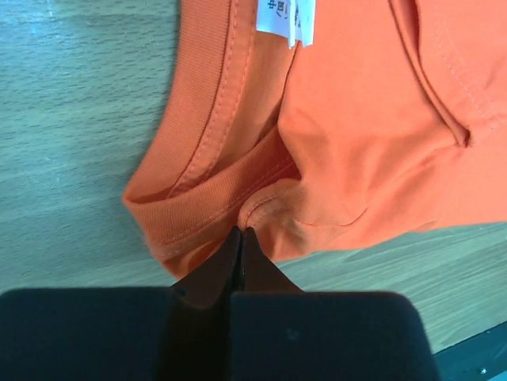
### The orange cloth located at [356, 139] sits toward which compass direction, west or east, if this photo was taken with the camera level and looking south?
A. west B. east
A

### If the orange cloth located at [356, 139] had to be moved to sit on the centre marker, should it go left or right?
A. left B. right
A

